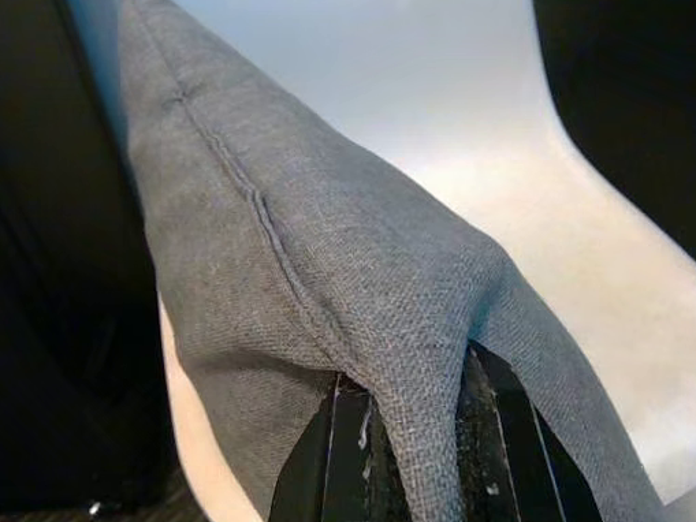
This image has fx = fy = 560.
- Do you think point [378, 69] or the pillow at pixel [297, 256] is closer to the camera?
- Should be the pillow at pixel [297, 256].
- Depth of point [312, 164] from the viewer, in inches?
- About 6.1 in.
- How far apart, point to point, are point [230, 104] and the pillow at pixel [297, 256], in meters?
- They're about 0.106 m apart.
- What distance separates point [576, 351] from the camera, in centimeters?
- Somewhere near 14.8 cm.
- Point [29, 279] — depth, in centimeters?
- It's about 50.7 cm away.
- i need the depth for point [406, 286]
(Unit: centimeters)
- 9.9 cm.
